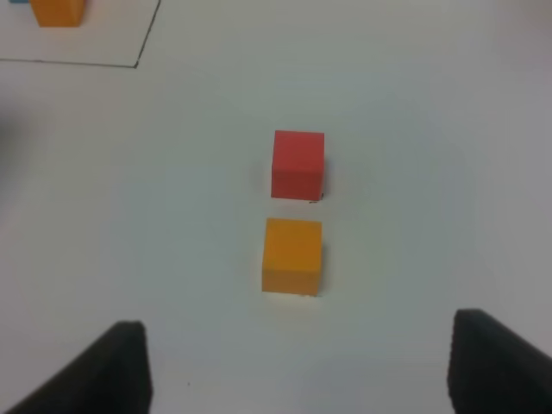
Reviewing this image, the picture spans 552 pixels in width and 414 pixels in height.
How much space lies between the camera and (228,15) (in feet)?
1.89

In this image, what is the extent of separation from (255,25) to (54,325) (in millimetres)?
364

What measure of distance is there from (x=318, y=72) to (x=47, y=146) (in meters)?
0.27

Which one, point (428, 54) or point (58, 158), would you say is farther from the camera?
point (428, 54)

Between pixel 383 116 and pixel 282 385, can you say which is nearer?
pixel 282 385

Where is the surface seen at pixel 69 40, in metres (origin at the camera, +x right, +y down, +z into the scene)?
(-0.213, -0.172, 0.543)

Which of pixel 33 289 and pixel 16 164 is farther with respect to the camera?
pixel 16 164

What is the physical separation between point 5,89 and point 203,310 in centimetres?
30.1

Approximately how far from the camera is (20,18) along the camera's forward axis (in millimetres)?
560

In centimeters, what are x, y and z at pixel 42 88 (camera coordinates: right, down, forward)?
(-22.3, -11.3, 50.4)

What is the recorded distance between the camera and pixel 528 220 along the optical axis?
43.7 cm

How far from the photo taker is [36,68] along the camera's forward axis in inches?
20.42

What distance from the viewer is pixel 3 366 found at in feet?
1.17

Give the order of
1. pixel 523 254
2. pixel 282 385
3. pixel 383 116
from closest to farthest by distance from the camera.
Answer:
pixel 282 385, pixel 523 254, pixel 383 116

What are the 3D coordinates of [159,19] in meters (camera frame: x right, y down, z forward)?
(-0.127, -0.202, 0.567)

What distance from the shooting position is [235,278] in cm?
39.9

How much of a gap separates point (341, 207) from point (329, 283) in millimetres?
71

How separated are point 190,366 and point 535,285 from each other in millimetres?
264

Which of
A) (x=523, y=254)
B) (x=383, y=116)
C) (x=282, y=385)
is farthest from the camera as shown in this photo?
(x=383, y=116)

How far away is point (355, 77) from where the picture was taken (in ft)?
1.73

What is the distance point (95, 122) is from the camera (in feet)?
1.58

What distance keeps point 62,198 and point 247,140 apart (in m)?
0.16

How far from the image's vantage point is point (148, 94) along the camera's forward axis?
19.87 inches
